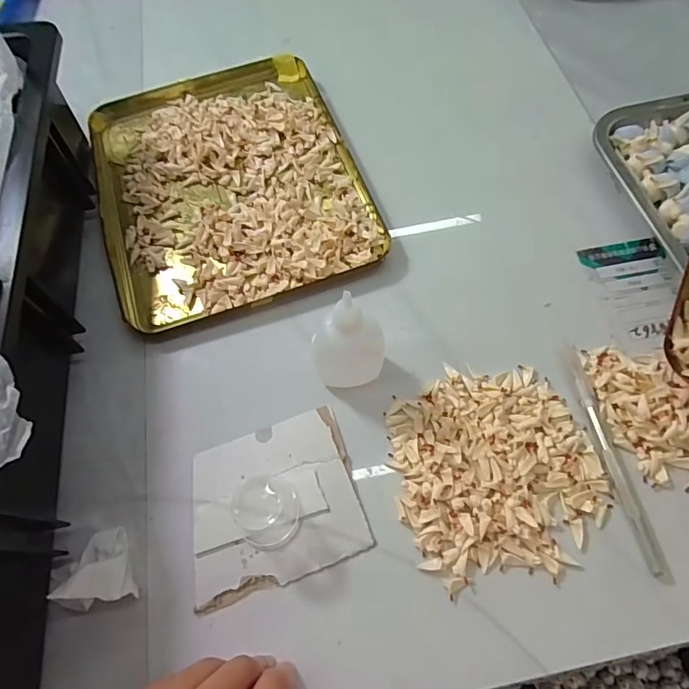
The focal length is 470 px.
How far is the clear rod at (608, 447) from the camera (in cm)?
29.0
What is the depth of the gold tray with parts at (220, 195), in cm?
38.7
